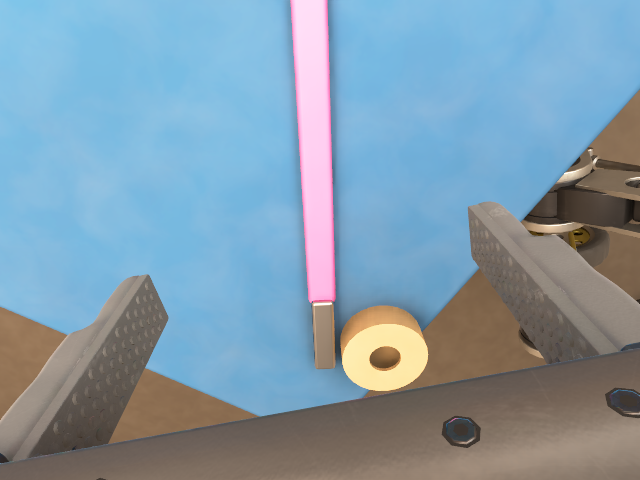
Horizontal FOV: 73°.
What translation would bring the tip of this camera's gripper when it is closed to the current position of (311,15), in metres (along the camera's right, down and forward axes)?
(-0.002, -0.143, 0.107)

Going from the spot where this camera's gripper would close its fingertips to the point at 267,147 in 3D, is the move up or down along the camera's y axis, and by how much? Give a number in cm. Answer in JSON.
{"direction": "up", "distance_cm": 7.3}

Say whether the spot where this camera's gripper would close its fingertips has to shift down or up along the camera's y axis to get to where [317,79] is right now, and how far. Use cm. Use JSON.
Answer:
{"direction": "up", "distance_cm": 11.0}

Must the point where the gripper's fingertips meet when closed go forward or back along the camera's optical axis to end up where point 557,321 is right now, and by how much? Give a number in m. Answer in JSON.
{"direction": "back", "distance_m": 0.061}

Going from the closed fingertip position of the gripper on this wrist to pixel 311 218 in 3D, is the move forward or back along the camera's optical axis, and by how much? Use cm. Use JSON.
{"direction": "forward", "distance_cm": 16.5}

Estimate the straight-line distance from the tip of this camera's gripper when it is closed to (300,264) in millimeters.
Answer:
191

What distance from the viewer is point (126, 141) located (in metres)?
0.298

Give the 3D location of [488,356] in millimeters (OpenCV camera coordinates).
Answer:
(520, 360, 1342)

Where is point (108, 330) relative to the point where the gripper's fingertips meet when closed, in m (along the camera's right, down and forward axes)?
(-0.057, 0.017, -0.029)

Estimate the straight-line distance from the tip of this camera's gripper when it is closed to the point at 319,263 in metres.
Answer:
0.181

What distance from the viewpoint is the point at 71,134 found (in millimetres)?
295

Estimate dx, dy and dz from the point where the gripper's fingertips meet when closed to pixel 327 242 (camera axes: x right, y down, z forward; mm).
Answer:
(9, -7, 173)

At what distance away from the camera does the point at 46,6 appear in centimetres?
26.2

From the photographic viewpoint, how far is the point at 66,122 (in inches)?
11.48

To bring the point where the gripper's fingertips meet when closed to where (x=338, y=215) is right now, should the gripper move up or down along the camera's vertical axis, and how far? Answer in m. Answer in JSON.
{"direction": "up", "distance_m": 0.027}

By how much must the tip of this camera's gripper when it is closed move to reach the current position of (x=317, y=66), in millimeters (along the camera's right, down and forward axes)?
(2, -117, 120)

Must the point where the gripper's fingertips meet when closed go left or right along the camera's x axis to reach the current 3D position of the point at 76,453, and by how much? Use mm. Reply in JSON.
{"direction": "left", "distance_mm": 34}

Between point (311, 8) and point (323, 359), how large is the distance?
0.866 ft
